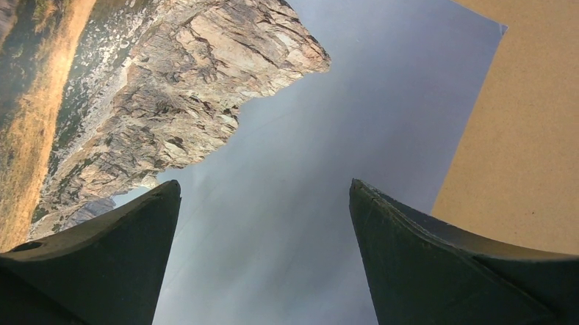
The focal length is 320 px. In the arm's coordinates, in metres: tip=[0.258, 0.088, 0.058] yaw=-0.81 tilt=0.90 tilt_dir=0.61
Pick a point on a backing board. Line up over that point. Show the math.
Backing board: pixel (529, 119)
Going straight down, the gripper lands at: (252, 179)
Error right in the picture ≈ 0.177 m
Error up in the picture ≈ 0.035 m
Picture right, in the arm's axes = (cos(yaw), sin(yaw)) = (cos(-0.81), sin(-0.81)) = (0.689, -0.724)
Picture up, in the arm's axes = (-sin(yaw), cos(yaw)) = (0.724, 0.689)
Move = error right × picture right + error up × picture up = 0.177 × (0.689, -0.724) + 0.035 × (0.724, 0.689) = (0.147, -0.104) m
Target = tip + move = (0.258, 0.088) + (0.147, -0.104) = (0.405, -0.016) m
Length of the move = √(0.147² + (-0.104)²) = 0.180 m
Lined up already (within 0.02 m)? 0.180 ≥ 0.02, so no
